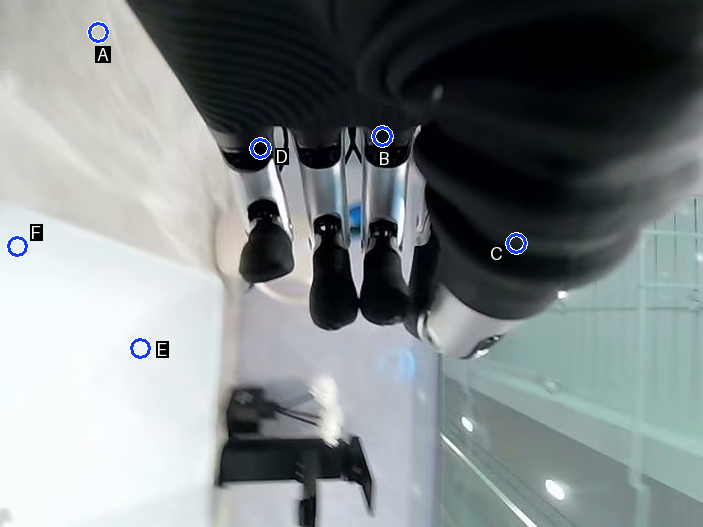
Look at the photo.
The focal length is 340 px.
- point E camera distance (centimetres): 28.1
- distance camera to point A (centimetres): 17.6
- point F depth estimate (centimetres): 16.7
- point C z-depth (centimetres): 6.2
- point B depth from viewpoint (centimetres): 11.5
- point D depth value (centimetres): 11.4
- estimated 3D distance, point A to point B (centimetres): 17.5
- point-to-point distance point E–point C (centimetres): 30.6
